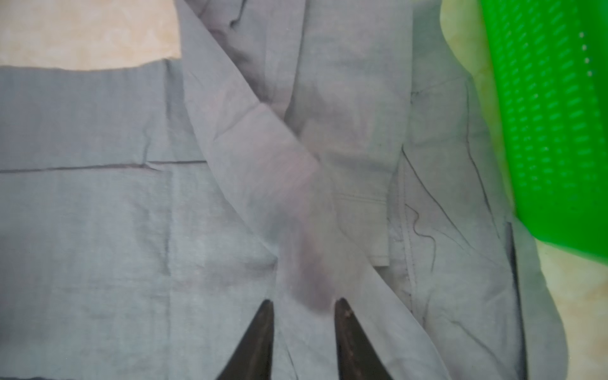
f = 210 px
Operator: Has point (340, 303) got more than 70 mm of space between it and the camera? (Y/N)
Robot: Y.
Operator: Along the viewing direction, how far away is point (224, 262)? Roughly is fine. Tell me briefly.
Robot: It's 186 mm away.
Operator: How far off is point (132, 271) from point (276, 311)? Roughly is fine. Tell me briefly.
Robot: approx 130 mm
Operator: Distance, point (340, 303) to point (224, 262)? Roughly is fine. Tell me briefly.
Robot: About 130 mm.
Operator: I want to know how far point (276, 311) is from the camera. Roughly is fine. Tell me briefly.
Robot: The depth is 180 mm.
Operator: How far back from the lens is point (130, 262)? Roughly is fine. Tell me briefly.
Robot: I'd say 186 mm.
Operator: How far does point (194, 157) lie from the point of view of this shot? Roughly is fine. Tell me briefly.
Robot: That's 195 mm.
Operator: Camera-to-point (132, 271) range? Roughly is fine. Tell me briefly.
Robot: It's 185 mm away.
